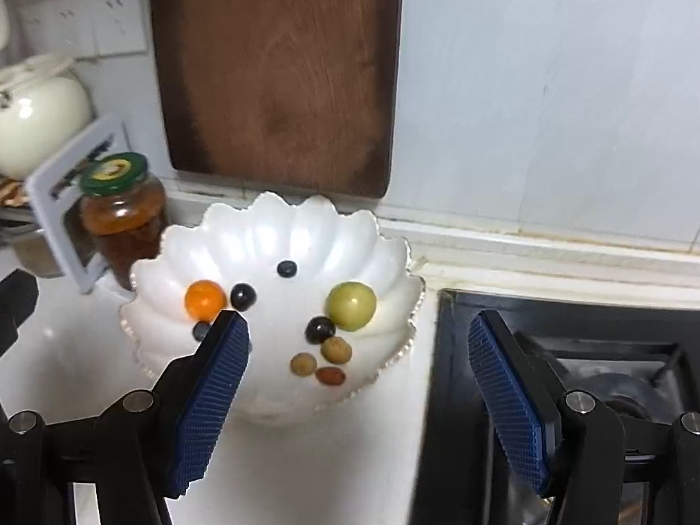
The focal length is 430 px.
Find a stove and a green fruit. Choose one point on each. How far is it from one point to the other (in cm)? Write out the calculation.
Stove: at (654, 364), depth ≈ 30.5 cm
Green fruit: at (350, 304), depth ≈ 38.5 cm
Gap across the image ≈ 28.7 cm
Depth gap = 38.5 − 30.5 = 8.0 cm
Total distance = √(gap across the image² + depth gap²) = √(28.7² + 8.0²) = 29.8 cm
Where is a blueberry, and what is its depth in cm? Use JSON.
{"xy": [319, 329], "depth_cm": 38.2}
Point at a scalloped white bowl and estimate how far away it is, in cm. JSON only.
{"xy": [234, 245], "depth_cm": 47.2}
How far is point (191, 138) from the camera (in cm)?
46.2
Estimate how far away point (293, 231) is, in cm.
49.2
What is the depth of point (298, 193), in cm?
50.6
